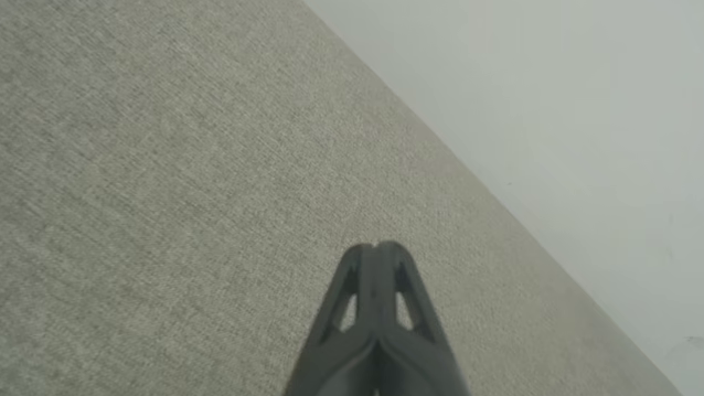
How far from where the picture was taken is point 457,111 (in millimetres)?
650

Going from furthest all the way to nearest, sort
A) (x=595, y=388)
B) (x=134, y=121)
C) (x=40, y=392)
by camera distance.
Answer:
(x=595, y=388) > (x=134, y=121) > (x=40, y=392)

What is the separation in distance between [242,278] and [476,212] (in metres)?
0.255

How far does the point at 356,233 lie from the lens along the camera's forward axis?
28.8cm

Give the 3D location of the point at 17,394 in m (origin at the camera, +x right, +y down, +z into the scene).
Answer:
(-0.091, 0.053, 0.149)

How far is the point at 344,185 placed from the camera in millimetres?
304

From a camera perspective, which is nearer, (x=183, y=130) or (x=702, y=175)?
(x=183, y=130)

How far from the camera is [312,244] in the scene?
259 millimetres

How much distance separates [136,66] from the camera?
24.2 cm

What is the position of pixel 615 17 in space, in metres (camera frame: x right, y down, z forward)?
(0.279, -0.193, 0.558)

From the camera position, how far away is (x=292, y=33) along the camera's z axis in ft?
1.222

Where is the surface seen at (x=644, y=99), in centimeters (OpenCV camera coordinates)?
(33.9, -11.5, 60.3)

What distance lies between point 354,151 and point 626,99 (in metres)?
0.427

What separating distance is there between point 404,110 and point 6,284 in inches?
13.23

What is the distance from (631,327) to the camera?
81.9 cm

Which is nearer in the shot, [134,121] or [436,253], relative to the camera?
[134,121]

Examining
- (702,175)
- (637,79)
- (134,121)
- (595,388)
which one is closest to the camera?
(134,121)

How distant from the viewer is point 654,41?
56.4 centimetres

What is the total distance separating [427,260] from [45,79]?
0.697ft

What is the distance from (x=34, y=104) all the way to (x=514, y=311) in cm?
30.8

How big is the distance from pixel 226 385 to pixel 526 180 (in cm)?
57.5

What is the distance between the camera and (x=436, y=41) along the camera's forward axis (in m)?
0.604

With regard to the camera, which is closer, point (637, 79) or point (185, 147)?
point (185, 147)
